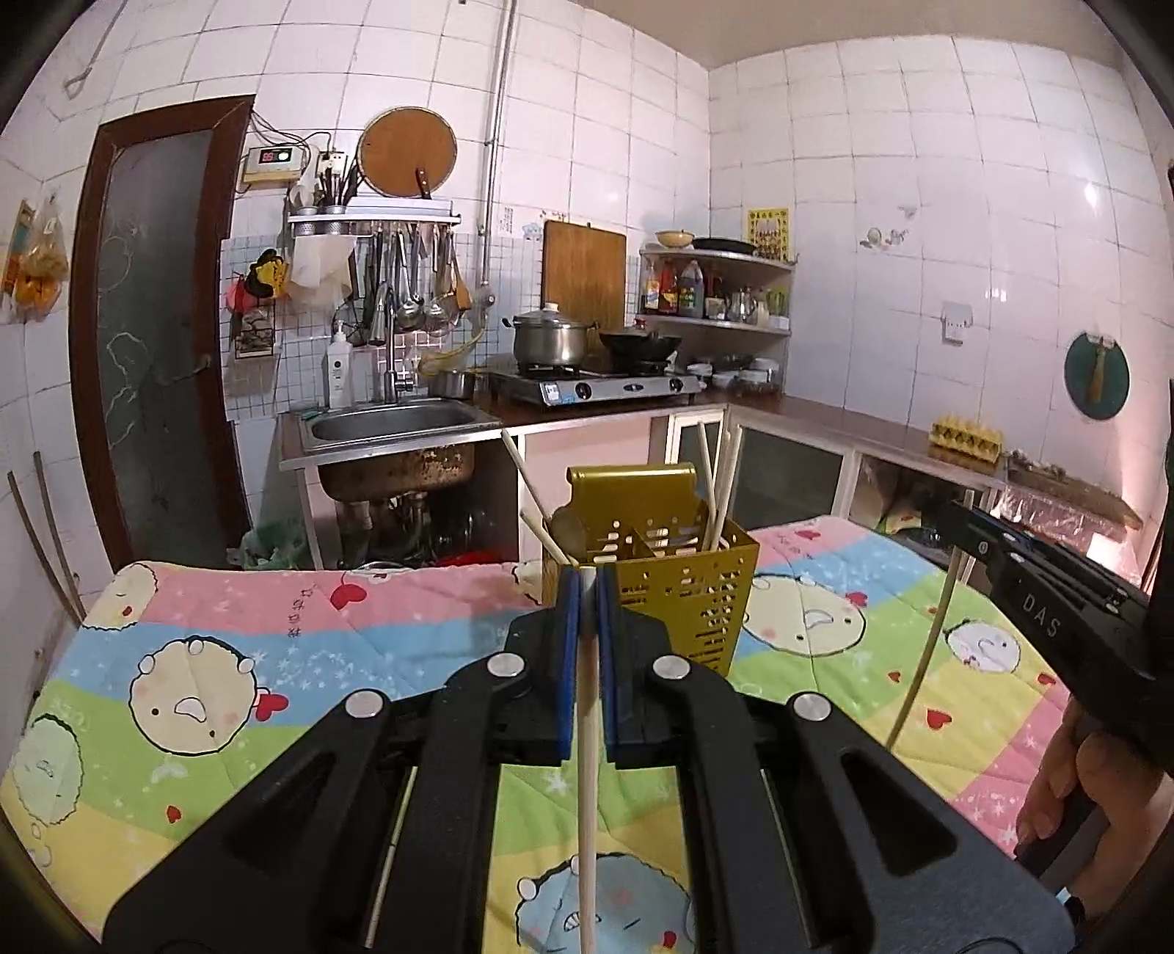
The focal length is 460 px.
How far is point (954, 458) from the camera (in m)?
1.136
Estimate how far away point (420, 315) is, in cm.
136.8
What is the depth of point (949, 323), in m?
1.352
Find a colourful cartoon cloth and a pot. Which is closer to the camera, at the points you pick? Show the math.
Colourful cartoon cloth: at (243, 660), depth ≈ 28.9 cm
Pot: at (555, 340), depth ≈ 137.6 cm
Depths: 28.9 < 137.6
Closer to the camera: colourful cartoon cloth
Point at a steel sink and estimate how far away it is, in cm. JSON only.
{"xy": [396, 434], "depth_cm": 100.5}
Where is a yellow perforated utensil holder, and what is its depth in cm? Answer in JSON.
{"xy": [664, 579], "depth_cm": 30.0}
